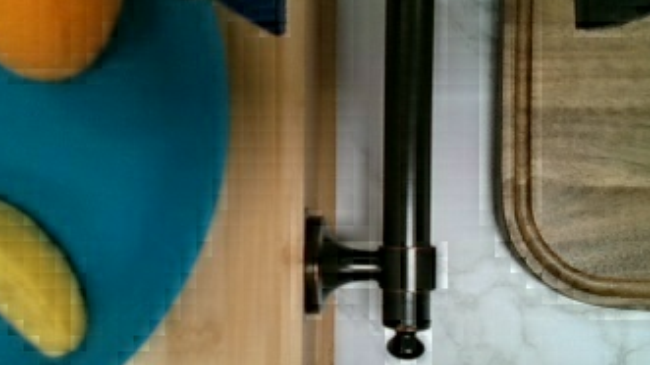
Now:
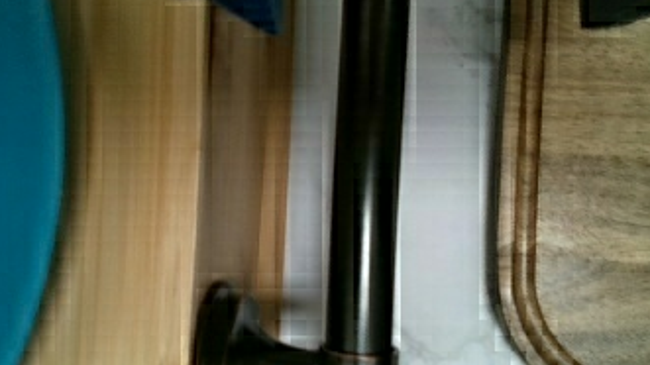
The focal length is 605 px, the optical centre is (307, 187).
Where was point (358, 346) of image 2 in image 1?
[407, 241]
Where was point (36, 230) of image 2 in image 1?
[212, 157]
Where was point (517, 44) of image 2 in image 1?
[510, 27]
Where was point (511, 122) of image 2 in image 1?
[508, 86]
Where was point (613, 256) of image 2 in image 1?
[590, 182]
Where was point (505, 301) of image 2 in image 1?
[509, 221]
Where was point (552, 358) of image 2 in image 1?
[547, 262]
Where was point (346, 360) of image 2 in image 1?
[399, 251]
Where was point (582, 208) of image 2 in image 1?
[565, 148]
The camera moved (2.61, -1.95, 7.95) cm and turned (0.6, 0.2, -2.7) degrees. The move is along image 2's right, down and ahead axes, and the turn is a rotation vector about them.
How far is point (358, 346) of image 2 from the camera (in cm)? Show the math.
Match in image 1: (407, 241)
Lens distortion: small
With the camera's turn undone = (407, 241) rotated by (-0.6, -0.2, 2.7) degrees = (402, 252)
Disparity in y = 252 − 346 = -94 px
Pixels from centre = 252 − 187 = 65 px
Depth = (focal length × move down − pixels from centre × move ahead) ÷ disparity = (605 × (-1.95) − 65 × 7.95) ÷ (-94) = (-1179.75 − 516.75) ÷ (-94) = -1696.5 ÷ (-94) = 18.0 cm
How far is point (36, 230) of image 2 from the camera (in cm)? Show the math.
Match in image 1: (212, 157)
Lens distortion: small
With the camera's turn undone = (212, 157) rotated by (-0.6, -0.2, 2.7) degrees = (211, 159)
Disparity in x = 211 − 36 = 175 px
Pixels from centre = 211 − 307 = -96 px
Depth = (focal length × move right − pixels from centre × move ahead) ÷ disparity = (605 × 2.61 − (-96) × 7.95) ÷ 175 = (1579.05 − (-763.2)) ÷ 175 = 2342.25 ÷ 175 = 13.4 cm
